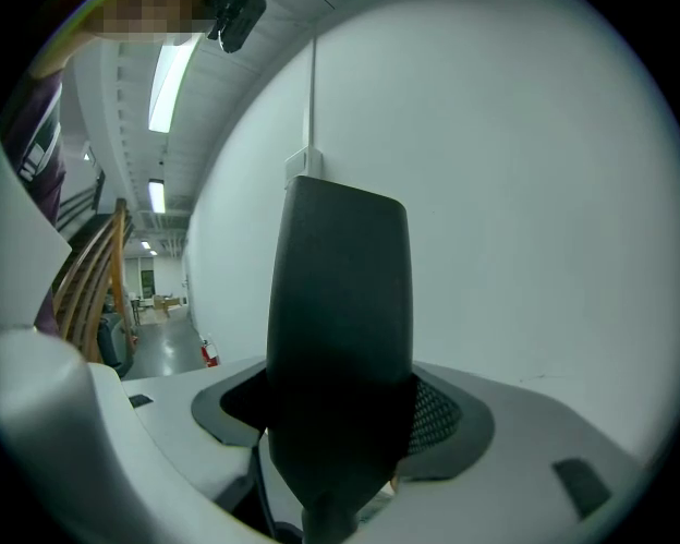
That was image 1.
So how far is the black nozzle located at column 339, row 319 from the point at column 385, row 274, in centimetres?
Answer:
About 3.1 centimeters.
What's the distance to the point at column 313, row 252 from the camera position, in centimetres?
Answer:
That's 7.7 centimeters.
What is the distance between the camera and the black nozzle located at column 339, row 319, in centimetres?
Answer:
Its depth is about 7.4 centimeters.
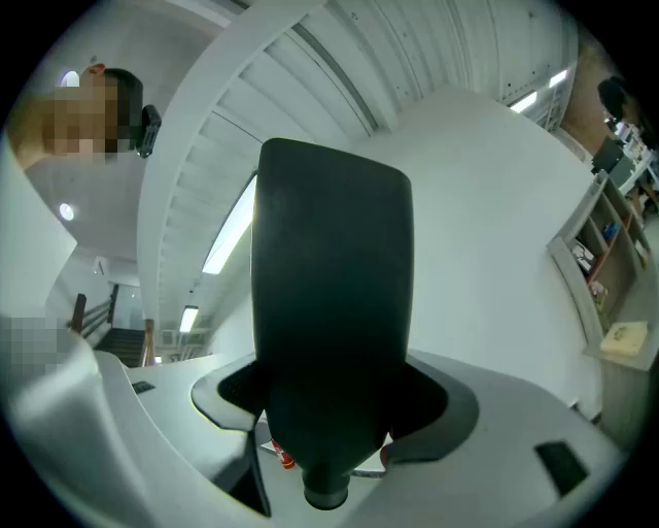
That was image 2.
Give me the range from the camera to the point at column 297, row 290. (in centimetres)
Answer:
About 6.9 centimeters.
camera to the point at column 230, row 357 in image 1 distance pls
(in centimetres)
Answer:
92.2 centimeters, roughly.
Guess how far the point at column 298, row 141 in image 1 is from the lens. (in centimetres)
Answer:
39.7 centimeters from the camera.
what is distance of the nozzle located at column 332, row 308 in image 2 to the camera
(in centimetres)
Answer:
Depth: 7.1 centimeters.
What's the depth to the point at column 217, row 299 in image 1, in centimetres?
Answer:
Approximately 97.9 centimeters.
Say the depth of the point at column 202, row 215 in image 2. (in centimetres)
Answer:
Somewhere near 119.8 centimeters.
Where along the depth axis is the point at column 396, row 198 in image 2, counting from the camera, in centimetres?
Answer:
Approximately 7.2 centimeters.
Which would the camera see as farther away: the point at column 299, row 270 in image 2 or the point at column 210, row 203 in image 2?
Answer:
The point at column 210, row 203 in image 2 is farther.
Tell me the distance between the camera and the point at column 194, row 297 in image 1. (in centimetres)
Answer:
173.5 centimeters or so.
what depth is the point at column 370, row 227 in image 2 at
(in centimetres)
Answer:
Around 7.1 centimeters.
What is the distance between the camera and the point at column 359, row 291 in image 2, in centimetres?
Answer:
7.2 centimeters, roughly.
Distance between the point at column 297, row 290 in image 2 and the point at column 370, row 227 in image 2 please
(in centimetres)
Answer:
I'd say 4.5 centimeters.
